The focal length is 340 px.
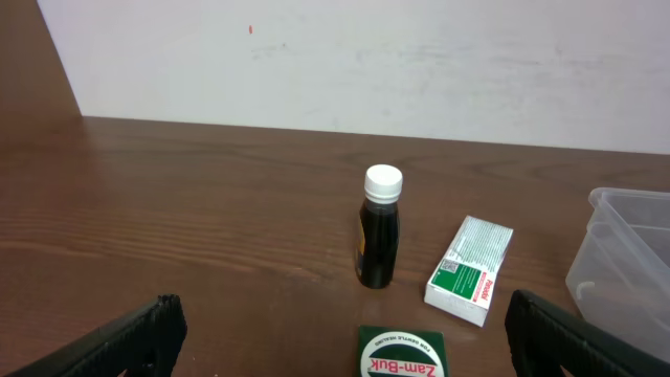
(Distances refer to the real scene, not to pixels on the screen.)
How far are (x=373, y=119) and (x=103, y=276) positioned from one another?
0.449 metres

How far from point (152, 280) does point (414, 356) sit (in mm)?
242

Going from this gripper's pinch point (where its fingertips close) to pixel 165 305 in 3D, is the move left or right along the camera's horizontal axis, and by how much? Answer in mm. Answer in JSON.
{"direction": "left", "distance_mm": 43}

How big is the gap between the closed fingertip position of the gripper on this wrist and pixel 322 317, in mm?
205

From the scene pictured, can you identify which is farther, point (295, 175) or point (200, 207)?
point (295, 175)

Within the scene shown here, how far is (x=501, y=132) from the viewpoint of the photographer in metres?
0.587

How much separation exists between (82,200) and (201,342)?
28.4cm

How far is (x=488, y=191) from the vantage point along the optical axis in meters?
0.465

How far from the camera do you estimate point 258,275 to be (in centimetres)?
32.4

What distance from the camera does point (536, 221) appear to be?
1.345ft

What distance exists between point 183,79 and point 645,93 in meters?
0.759

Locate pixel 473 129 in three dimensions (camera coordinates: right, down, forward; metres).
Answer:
(0.237, -0.104, 0.590)

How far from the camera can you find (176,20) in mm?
542

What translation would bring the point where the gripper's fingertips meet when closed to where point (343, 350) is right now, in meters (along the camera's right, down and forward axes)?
(0.006, 0.091, 0.167)

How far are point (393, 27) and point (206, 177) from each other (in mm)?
355

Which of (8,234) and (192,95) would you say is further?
(192,95)

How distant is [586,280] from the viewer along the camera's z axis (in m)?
0.288

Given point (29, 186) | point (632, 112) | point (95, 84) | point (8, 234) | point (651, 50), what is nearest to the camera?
point (8, 234)

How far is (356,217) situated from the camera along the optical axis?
1.337 feet

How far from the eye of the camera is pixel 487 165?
0.527 m

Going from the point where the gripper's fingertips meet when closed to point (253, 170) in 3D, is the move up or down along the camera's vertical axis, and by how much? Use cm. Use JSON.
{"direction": "up", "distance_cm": 6.2}

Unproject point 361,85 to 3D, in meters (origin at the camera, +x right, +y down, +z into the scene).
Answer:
(0.040, -0.174, 0.569)

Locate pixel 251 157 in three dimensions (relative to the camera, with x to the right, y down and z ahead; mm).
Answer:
(-134, -49, 530)

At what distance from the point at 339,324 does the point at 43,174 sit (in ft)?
1.557

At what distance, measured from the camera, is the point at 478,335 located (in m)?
0.276

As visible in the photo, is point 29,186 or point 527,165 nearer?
point 29,186

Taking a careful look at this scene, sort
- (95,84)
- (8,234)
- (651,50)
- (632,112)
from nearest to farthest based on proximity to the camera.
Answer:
(8,234)
(651,50)
(632,112)
(95,84)
